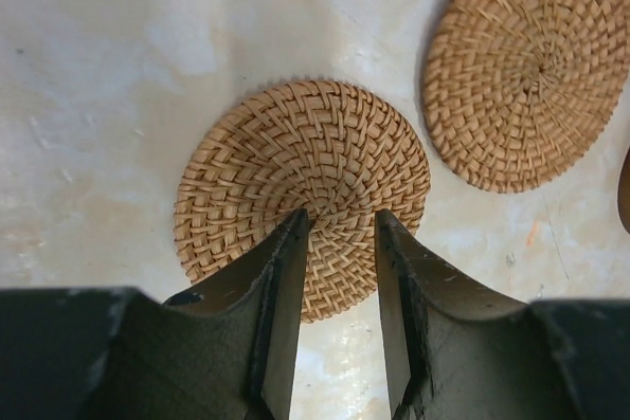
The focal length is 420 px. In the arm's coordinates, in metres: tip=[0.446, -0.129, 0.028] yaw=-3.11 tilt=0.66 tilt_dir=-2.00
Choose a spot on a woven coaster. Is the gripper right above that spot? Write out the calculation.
Woven coaster: at (529, 55)
Going straight down, the gripper lands at: (332, 211)
Offset right in the picture ≈ 0.085 m
Offset up in the picture ≈ 0.056 m
Picture right, in the arm's axes = (cos(yaw), sin(yaw)) = (cos(-3.11), sin(-3.11)) = (-1.000, -0.032)
Picture up, in the arm's axes = (-sin(yaw), cos(yaw)) = (0.032, -1.000)
Move = offset right * picture right + offset up * picture up = 0.085 * (-1.000, -0.032) + 0.056 * (0.032, -1.000) = (-0.083, -0.059) m
Target = tip + move = (0.446, -0.129) + (-0.083, -0.059) = (0.363, -0.188) m
Length of the move = sqrt((-0.083)^2 + (-0.059)^2) = 0.102 m
Lined up (within 0.02 m)? 0.102 >= 0.02, so no
